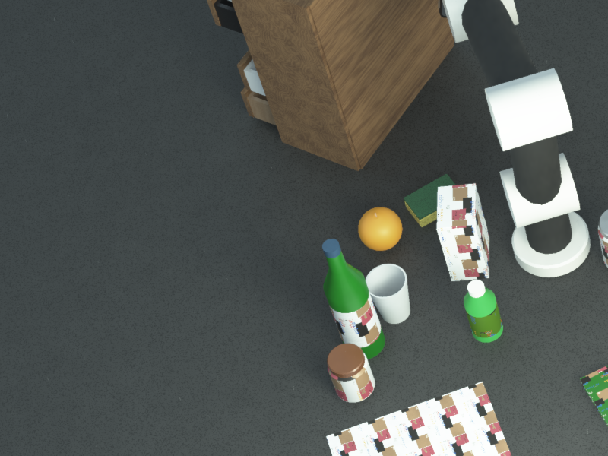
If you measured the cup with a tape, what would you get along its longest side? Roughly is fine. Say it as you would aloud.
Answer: eleven centimetres
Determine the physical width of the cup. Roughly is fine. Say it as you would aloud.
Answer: seven centimetres
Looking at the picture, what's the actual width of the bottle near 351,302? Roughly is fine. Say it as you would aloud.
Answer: seven centimetres
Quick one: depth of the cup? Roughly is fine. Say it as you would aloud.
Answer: four hundred two centimetres
